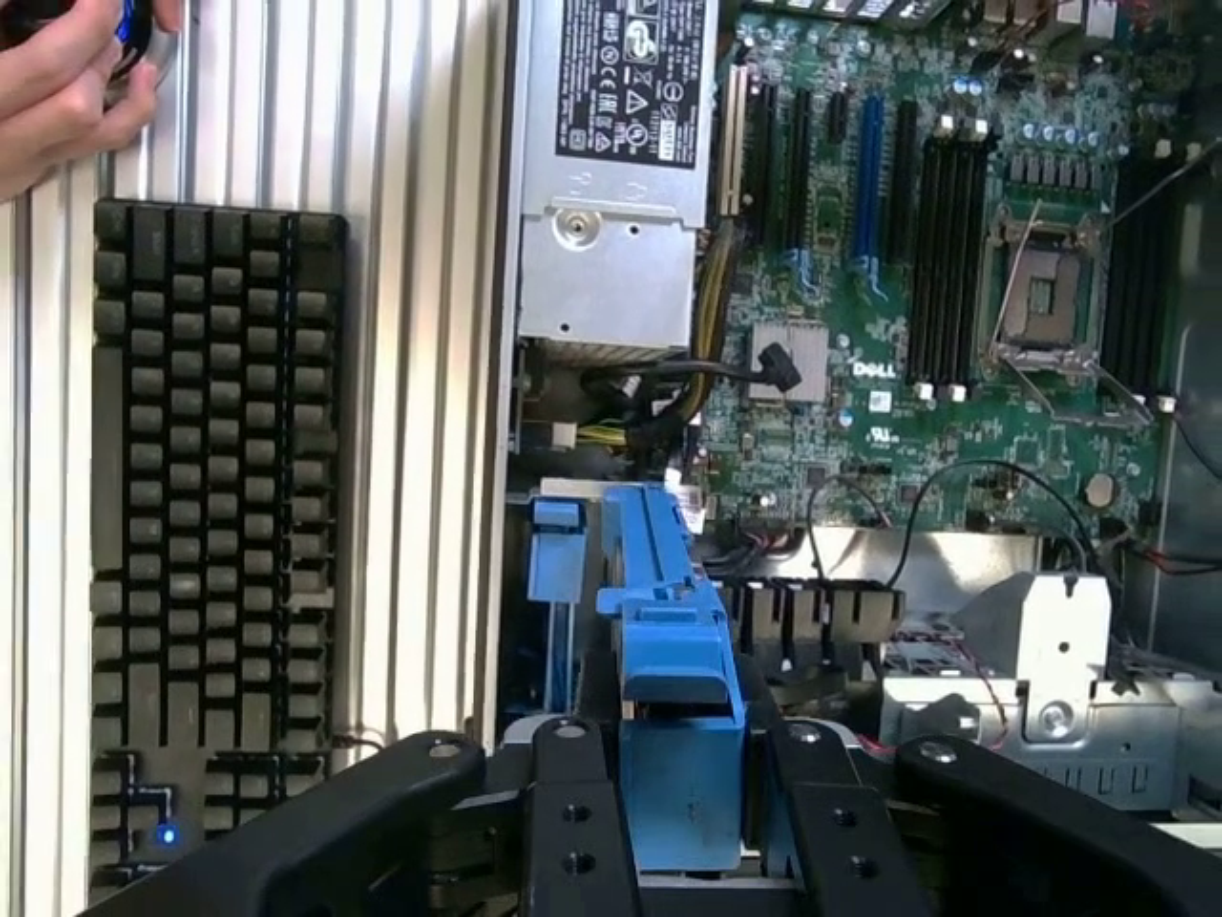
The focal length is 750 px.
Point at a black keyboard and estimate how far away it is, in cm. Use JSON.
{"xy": [218, 306], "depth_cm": 38.1}
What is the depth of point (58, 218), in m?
0.400
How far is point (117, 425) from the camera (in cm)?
38.0
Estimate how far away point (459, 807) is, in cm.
10.0
